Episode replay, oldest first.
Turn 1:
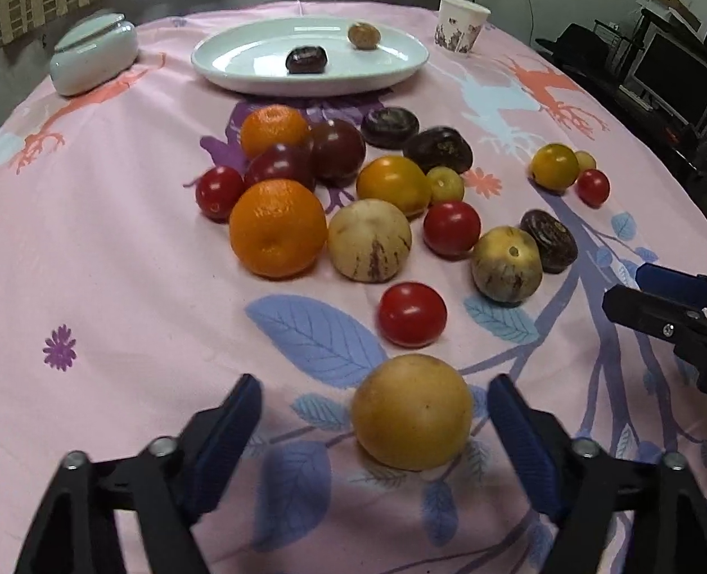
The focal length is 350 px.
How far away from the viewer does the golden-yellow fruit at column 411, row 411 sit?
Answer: Maybe 0.110 meters.
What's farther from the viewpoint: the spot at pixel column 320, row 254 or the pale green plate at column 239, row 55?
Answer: That's the pale green plate at column 239, row 55.
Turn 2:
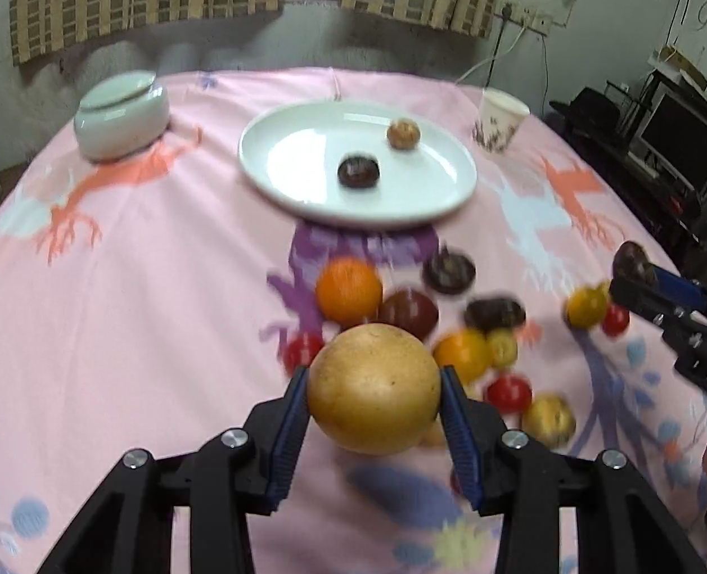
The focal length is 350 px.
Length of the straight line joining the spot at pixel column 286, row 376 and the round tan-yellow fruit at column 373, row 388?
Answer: Close to 0.126 meters.
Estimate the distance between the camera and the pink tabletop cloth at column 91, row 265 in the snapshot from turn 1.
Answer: Depth: 0.163 meters.
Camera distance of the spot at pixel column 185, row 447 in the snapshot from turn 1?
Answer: The spot at pixel column 185, row 447 in the snapshot from turn 1 sits about 0.073 meters away.
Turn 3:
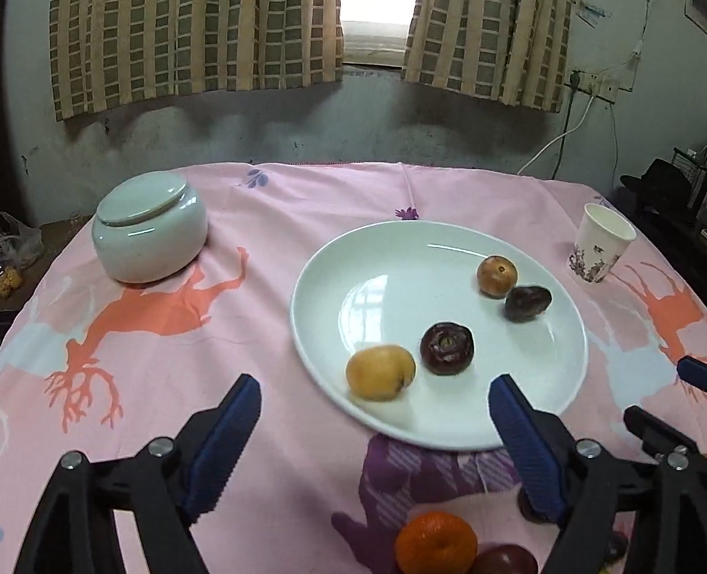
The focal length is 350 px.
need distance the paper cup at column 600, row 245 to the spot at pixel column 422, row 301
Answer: About 0.212 meters apart.
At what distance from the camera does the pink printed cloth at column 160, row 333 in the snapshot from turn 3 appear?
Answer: Roughly 0.271 meters from the viewpoint.
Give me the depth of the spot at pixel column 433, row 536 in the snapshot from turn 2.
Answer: Roughly 0.156 meters from the viewpoint.
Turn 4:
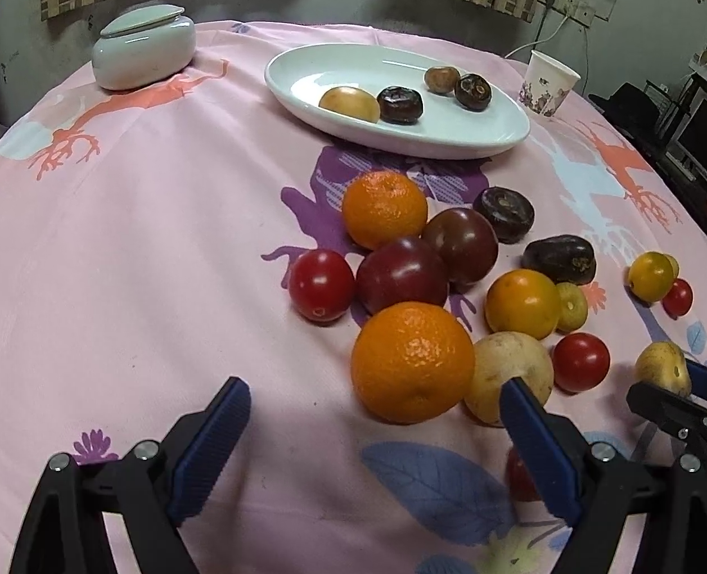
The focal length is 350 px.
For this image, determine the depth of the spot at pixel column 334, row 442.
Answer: 0.125 meters or so.
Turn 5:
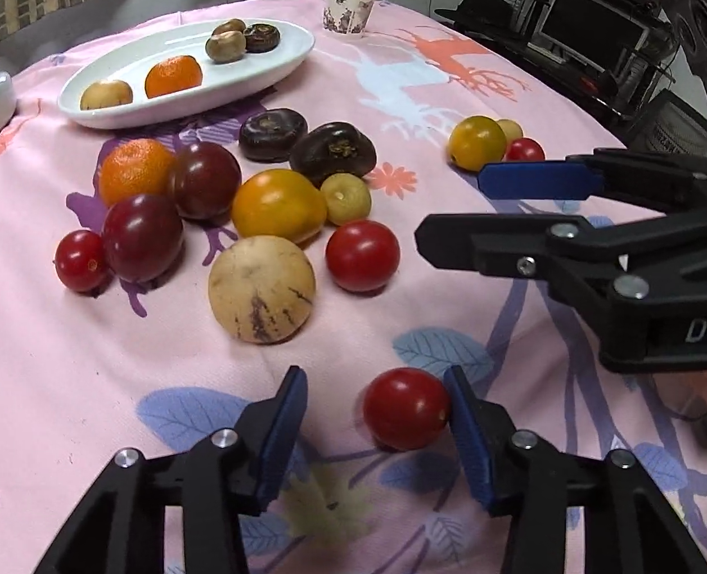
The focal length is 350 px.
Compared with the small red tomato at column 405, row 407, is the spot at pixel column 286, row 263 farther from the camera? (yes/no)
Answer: Yes
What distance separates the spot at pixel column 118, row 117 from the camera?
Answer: Around 0.174 meters.
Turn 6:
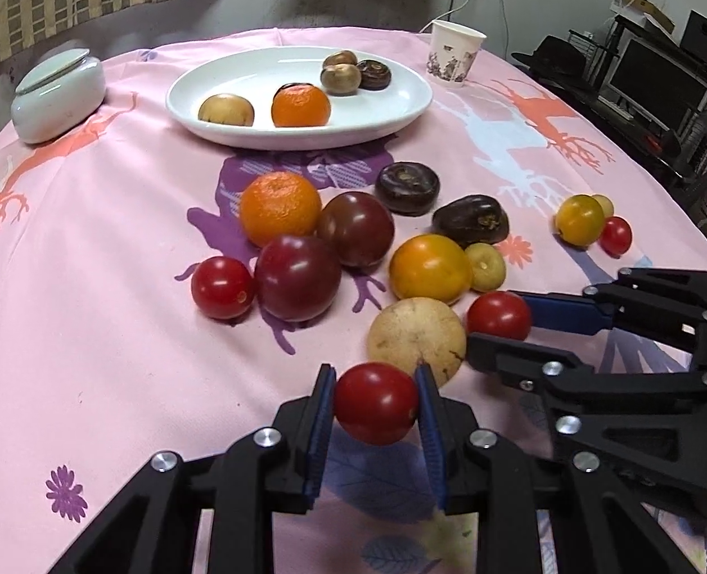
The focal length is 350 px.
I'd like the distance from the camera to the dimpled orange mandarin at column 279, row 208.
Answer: Its depth is about 0.167 meters.
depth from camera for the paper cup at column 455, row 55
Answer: Maybe 0.345 meters.
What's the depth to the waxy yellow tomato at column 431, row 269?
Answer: The waxy yellow tomato at column 431, row 269 sits about 0.155 meters away.
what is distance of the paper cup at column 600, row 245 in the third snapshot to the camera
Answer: Roughly 0.304 meters.
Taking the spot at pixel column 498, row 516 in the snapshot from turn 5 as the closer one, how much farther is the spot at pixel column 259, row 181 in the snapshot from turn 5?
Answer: Something like 0.082 meters.
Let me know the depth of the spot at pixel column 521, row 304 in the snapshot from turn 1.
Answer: About 0.176 meters from the camera.
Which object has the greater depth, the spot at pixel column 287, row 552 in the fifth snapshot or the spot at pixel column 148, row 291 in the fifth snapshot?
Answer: The more distant is the spot at pixel column 148, row 291 in the fifth snapshot.
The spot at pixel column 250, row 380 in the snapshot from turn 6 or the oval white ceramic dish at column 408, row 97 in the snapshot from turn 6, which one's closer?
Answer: Pretty sure it's the spot at pixel column 250, row 380 in the snapshot from turn 6.
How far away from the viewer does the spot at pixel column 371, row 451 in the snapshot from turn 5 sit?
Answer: Approximately 0.114 meters.
